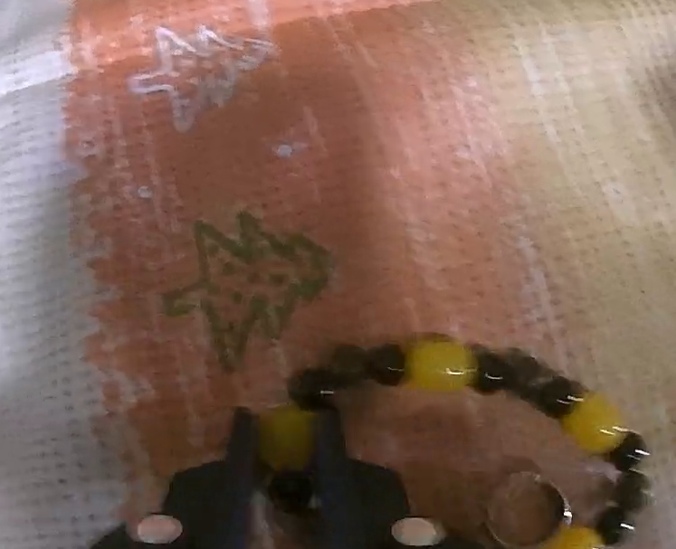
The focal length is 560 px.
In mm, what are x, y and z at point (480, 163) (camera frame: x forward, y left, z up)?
(139, -37, 29)

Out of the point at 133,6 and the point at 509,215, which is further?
the point at 133,6

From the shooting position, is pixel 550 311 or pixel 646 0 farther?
pixel 646 0

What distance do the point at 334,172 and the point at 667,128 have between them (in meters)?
0.10

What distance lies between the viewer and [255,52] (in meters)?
0.15

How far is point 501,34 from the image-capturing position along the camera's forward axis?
150mm

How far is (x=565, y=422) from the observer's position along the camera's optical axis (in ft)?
0.39

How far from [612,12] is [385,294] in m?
0.12

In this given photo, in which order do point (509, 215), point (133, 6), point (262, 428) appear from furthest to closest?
point (133, 6)
point (509, 215)
point (262, 428)

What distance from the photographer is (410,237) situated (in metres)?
0.13

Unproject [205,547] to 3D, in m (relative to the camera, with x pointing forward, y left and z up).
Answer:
(0.074, 0.019, -0.041)

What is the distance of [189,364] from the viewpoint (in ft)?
0.40

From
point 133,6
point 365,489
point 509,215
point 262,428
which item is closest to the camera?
point 365,489

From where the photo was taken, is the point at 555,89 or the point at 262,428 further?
the point at 555,89

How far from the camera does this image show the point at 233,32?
15.3 cm

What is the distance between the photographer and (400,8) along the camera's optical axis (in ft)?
0.51

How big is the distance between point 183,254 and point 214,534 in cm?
7.3

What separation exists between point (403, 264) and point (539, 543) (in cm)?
7.4

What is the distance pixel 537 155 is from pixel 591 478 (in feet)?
0.27

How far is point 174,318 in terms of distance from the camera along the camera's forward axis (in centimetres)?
12.7

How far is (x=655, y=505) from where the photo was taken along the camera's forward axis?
0.11 meters

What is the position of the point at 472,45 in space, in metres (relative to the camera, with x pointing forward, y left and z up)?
(0.149, -0.040, 0.066)

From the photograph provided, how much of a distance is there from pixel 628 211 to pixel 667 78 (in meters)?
0.05
